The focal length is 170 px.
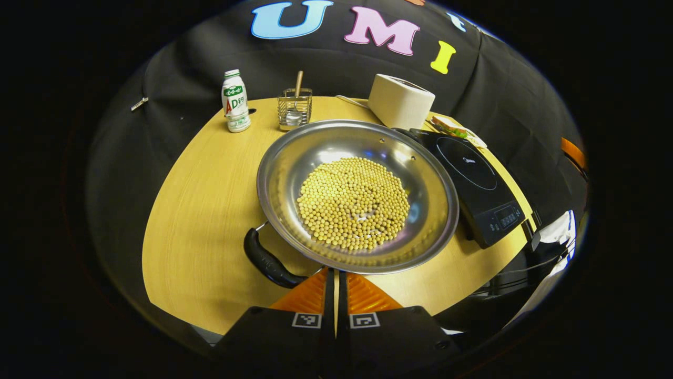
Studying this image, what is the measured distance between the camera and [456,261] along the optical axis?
0.211 metres

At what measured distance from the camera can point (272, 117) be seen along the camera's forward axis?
17.22 inches

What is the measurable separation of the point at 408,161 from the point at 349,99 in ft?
1.653

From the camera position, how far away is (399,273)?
0.650 ft

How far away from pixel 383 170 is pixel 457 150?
25.0 cm

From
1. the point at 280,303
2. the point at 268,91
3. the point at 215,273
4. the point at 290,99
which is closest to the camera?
the point at 280,303

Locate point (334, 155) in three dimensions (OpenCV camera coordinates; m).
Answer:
(-0.002, -0.073, 0.284)

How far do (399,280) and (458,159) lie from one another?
12.90 inches

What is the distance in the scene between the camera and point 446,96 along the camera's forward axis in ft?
2.392

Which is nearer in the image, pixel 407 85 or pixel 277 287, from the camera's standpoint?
pixel 277 287

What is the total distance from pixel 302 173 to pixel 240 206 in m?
0.115

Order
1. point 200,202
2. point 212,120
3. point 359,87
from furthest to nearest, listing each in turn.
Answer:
1. point 359,87
2. point 212,120
3. point 200,202

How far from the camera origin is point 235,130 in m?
0.359

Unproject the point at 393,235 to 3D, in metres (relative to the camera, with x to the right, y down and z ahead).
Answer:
(0.081, 0.067, 0.218)

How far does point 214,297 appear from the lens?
0.431 ft

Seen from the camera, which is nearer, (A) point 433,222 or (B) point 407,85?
(A) point 433,222

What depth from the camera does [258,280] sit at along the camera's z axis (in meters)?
0.167

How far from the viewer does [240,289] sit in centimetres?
15.1

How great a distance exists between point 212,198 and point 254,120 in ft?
1.034

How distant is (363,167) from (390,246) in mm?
156

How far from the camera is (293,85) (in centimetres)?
58.5

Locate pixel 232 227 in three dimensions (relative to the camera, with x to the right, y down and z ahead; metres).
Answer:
(-0.149, 0.057, 0.207)
